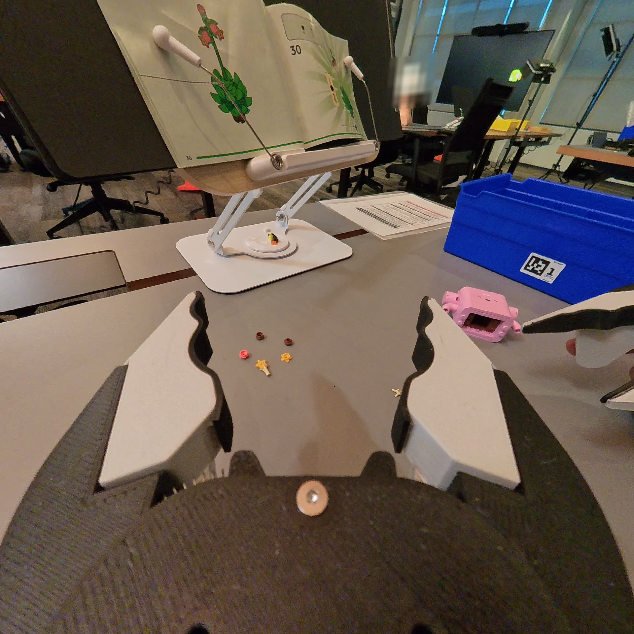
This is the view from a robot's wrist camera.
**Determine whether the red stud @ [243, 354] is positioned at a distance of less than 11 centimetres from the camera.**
No.

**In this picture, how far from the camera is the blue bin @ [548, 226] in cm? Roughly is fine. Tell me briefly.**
The blue bin @ [548, 226] is at a depth of 33 centimetres.

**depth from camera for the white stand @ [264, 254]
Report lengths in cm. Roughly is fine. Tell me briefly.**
The white stand @ [264, 254] sits 37 centimetres from the camera.

